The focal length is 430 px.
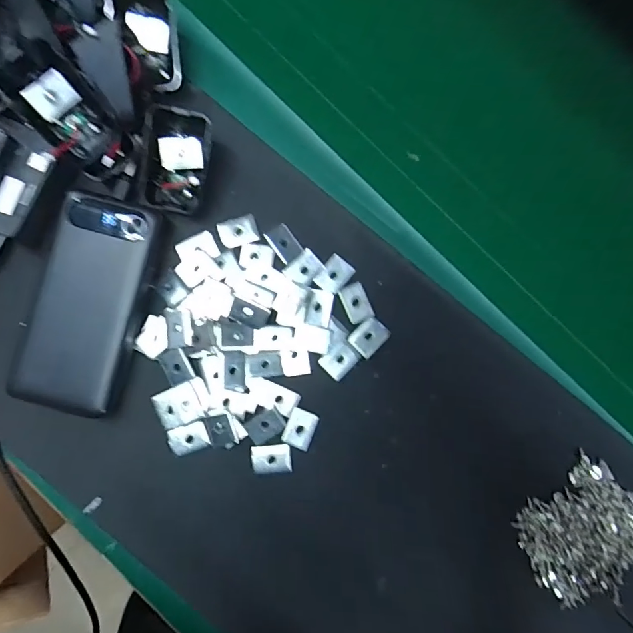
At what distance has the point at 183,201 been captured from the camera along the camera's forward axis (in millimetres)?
330

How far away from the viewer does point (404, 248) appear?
34.2 cm

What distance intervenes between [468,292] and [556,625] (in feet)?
0.842

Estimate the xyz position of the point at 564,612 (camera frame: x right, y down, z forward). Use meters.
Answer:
(0.184, 0.219, 0.317)

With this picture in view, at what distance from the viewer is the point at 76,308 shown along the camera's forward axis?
306mm

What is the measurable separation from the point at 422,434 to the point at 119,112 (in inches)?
12.47

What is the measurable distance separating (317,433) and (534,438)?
6.63 inches

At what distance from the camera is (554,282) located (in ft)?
1.765

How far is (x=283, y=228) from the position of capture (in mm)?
334

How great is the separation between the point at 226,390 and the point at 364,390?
0.104 m

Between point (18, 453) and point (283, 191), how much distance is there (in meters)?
0.282

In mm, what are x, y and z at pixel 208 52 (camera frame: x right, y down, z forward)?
(-87, -211, 342)

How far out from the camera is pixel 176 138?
1.034ft

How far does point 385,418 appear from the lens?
33.2 centimetres

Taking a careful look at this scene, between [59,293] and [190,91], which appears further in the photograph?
[190,91]

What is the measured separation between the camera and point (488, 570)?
329mm

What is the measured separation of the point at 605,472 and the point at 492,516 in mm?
91

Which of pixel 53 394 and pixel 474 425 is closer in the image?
pixel 53 394

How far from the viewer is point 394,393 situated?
333 millimetres

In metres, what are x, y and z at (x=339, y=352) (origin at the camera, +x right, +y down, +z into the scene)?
(0.017, 0.027, 0.324)

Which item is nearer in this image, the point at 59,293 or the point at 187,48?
the point at 59,293
